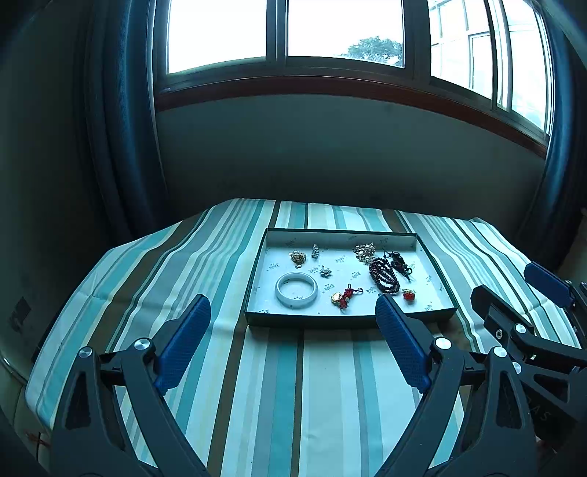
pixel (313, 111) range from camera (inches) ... 27.8
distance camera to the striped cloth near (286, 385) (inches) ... 9.3
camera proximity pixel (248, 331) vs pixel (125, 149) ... pixel (248, 331)
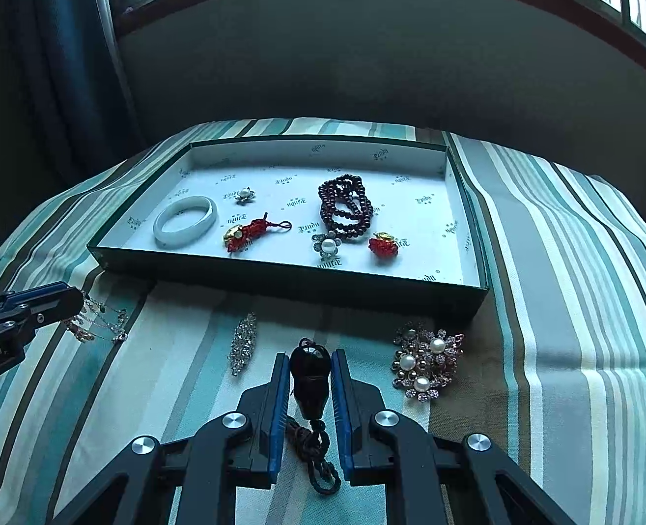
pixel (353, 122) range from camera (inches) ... 19.1
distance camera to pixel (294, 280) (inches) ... 7.5
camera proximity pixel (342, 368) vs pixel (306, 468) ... pixel (342, 368)
